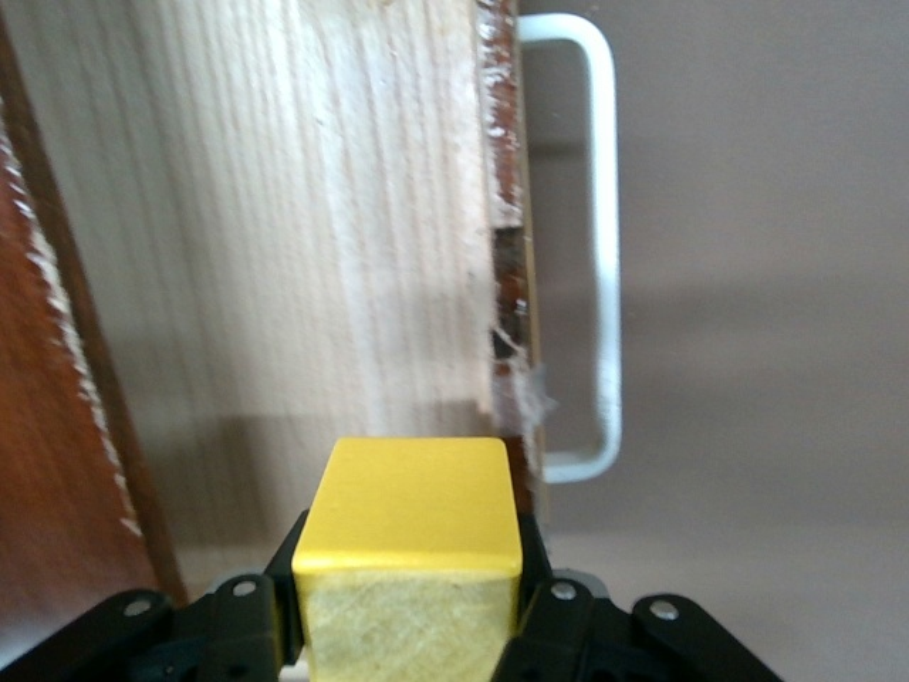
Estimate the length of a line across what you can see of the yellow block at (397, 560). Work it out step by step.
Actual size ≈ 4.8 cm
Endpoints: (293, 560), (520, 560)
Size in pixels = 520 − 293 = 227 px
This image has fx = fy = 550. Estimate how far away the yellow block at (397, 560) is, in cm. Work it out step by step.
Distance from the camera = focal length × actual size ÷ size in pixels = 550 × 4.8 ÷ 227 = 11.6 cm
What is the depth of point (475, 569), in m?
0.116
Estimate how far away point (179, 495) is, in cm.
25.2
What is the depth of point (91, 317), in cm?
15.7
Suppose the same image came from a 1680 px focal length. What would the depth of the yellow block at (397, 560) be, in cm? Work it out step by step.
Distance from the camera = focal length × actual size ÷ size in pixels = 1680 × 4.8 ÷ 227 = 35.5 cm
